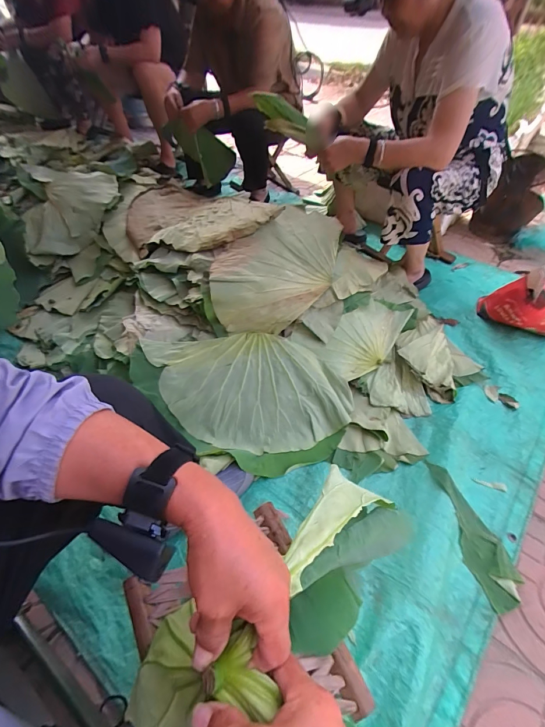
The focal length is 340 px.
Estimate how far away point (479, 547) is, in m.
0.745
